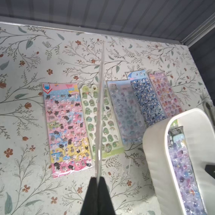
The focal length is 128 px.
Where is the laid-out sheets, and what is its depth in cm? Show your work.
Location: (66, 128)
Edge pixels: (61, 83), (73, 171)
Size in pixels = √((73 − 61)² + (171 − 83)²) = 89 px
Real size ≈ 21.8 cm
Depth = focal length × real size / size in pixels = 128 × 21.8 / 89 = 31.4 cm
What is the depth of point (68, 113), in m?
0.34
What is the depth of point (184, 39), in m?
0.69
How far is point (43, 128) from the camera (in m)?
0.31
